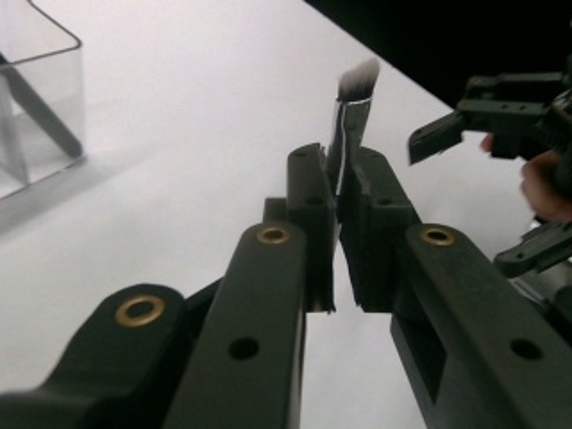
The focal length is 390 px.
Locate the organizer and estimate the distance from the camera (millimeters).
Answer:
[16, 108], 200 millimeters

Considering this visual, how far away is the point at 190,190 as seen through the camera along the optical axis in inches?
11.17

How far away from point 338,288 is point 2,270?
0.646ft

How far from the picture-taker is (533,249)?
7.34 inches

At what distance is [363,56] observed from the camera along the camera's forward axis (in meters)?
0.515

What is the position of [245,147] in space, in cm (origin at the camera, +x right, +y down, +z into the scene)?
(-3.3, -5.7, 33.1)

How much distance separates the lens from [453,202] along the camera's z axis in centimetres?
38.0

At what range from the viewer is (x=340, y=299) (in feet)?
0.878

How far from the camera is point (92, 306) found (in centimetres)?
21.4

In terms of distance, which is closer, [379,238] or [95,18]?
[379,238]

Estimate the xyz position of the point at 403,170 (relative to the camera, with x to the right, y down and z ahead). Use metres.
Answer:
(0.118, -0.044, 0.384)

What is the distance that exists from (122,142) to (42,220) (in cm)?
8.3

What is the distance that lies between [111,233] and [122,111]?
0.377 feet

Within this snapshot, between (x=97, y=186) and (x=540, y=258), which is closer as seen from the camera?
(x=540, y=258)

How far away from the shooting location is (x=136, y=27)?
0.384 m

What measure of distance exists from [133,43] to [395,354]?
350mm

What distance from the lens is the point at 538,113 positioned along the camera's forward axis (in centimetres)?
22.2

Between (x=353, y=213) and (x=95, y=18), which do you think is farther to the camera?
(x=95, y=18)
